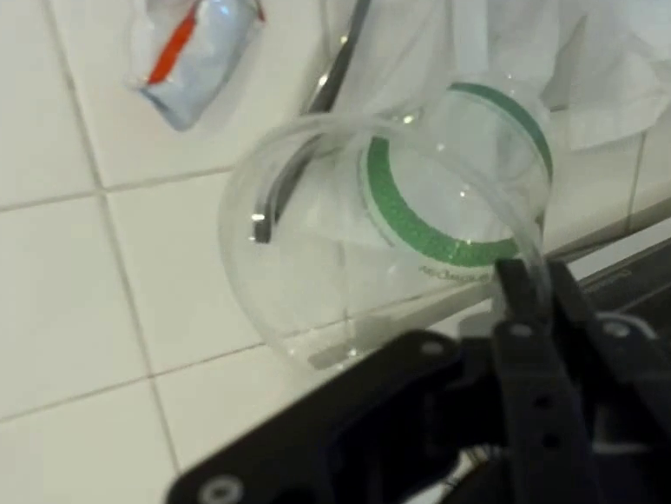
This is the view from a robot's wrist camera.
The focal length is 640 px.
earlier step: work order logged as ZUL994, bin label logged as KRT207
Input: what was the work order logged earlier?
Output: the work order was logged as ZUL994.
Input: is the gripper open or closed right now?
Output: it looks mostly closed, with its black fingers close together at the cup's rim.
Input: Need to know the nearer one: point column 576, row 485 or point column 566, row 306.
Output: Should be point column 576, row 485.
Input: Under 200 mm from the camera, the red-orange strip at column 188, row 32? (yes/no)
Output: No
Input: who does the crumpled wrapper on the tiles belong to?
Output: i can't tell who owns it from a photo.
Input: Depth to the spot at column 349, row 49, please. Report lengths in mm.
Output: I'd say 302 mm.
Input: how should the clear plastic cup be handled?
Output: grip it gently by the rim or side, since thin plastic can bend or crack if squeezed hard.
